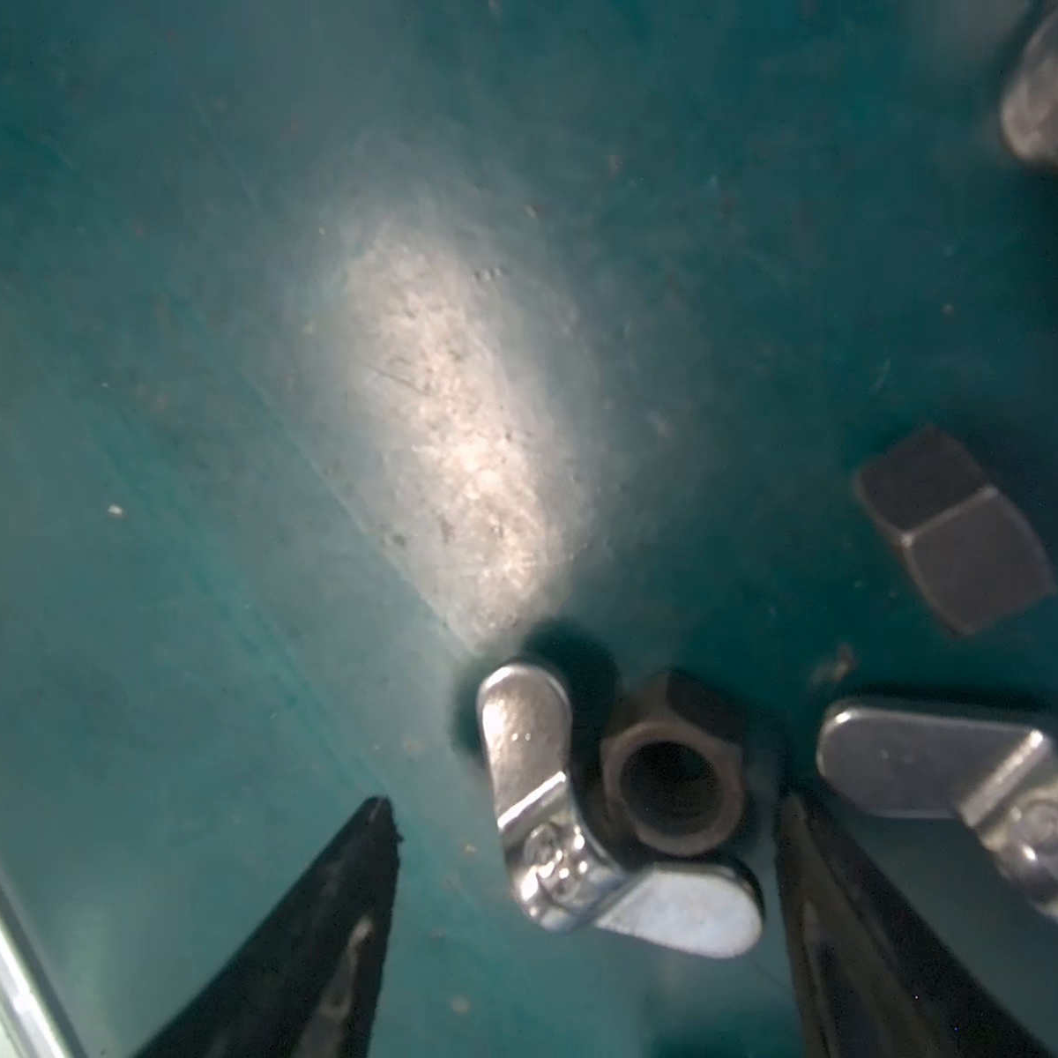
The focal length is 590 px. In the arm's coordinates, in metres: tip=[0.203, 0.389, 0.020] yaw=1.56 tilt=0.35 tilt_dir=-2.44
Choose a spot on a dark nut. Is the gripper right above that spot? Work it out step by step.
Dark nut: at (675, 729)
Where the gripper would land: (573, 846)
Gap right in the image ≈ 0.016 m
Gap up in the image ≈ 0.022 m
Image right, in the arm's axes = (cos(yaw), sin(yaw)) = (cos(1.56), sin(1.56)) = (0.011, 1.000)
Image up, in the arm's axes = (-sin(yaw), cos(yaw)) = (-1.000, 0.011)
Move = gap right · image right + gap up · image up = 0.016 · (0.011, 1.000) + 0.022 · (-1.000, 0.011) = (-0.022, 0.016) m
New position = tip + move = (0.203, 0.389) + (-0.022, 0.016) = (0.181, 0.405) m
Distance to move = √((-0.022)² + 0.016²) = 0.027 m
Lined up (within 0.02 m)? 0.027 ≥ 0.02, so no
